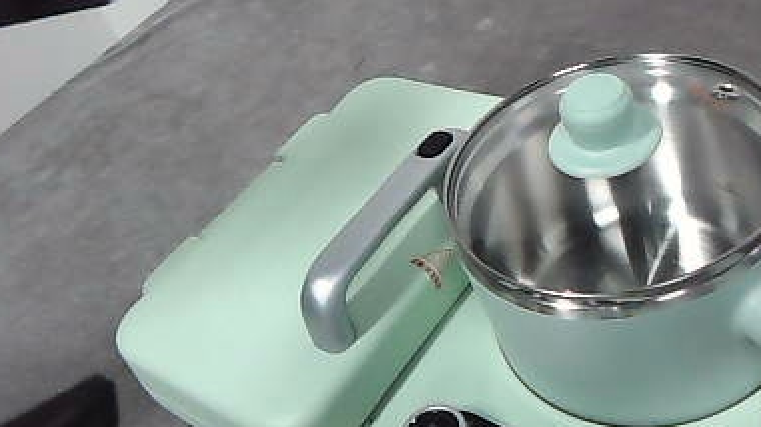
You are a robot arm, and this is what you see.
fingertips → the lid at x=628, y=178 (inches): 10.9
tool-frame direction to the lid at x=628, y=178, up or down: down
